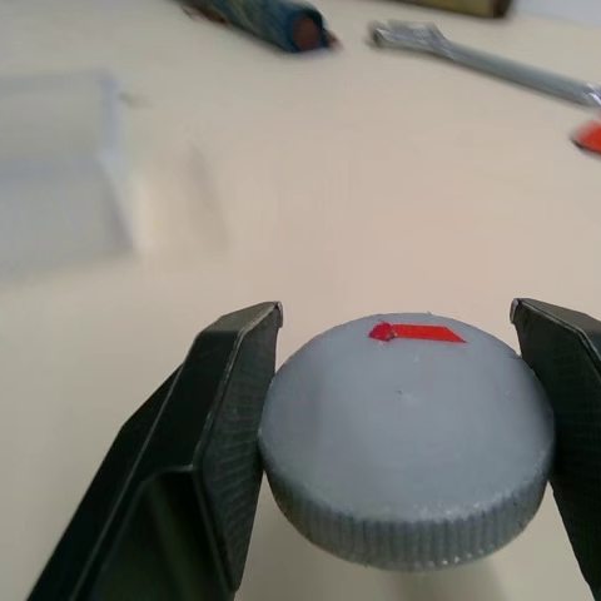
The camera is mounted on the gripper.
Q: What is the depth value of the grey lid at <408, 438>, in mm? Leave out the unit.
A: 70
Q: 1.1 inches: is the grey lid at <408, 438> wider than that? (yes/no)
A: Yes.
